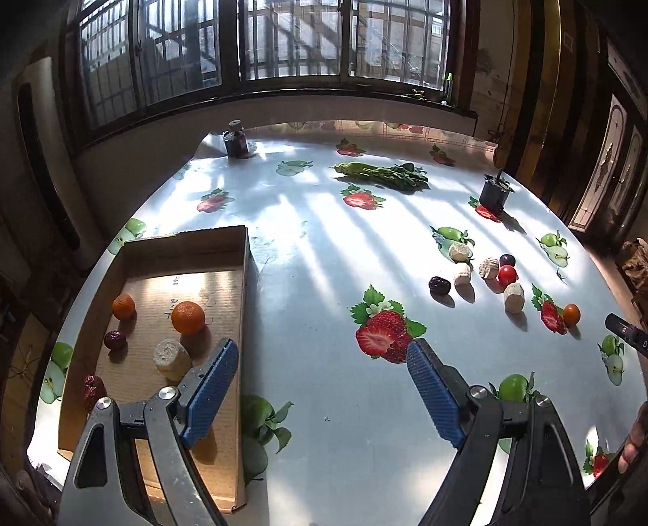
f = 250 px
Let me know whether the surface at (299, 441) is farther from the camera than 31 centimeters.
no
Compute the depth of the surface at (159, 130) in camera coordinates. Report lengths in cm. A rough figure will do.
Close to 101 centimeters.
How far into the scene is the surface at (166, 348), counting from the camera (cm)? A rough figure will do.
Somewhere near 18 centimeters.
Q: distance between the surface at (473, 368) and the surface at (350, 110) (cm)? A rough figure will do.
It comes to 123 centimeters.
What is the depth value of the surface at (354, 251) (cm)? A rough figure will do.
It's roughly 31 centimeters from the lens.
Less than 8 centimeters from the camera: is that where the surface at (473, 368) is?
no
